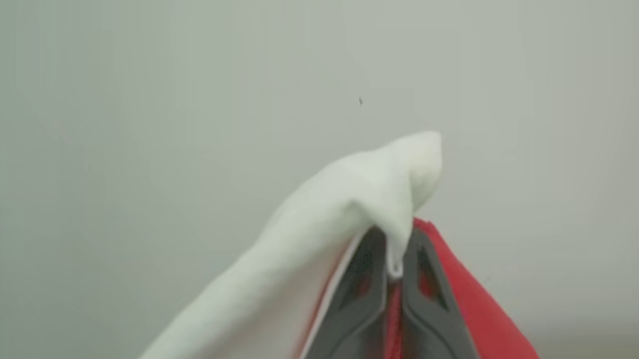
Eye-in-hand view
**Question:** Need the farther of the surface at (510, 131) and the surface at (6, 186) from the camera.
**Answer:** surface at (6, 186)

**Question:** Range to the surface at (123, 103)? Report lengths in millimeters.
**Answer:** 607

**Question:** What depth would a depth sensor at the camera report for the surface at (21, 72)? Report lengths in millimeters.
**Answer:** 626

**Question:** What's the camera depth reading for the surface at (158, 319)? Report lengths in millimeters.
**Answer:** 683

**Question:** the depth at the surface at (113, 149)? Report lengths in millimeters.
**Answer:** 626

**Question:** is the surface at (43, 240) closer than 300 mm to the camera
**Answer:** No

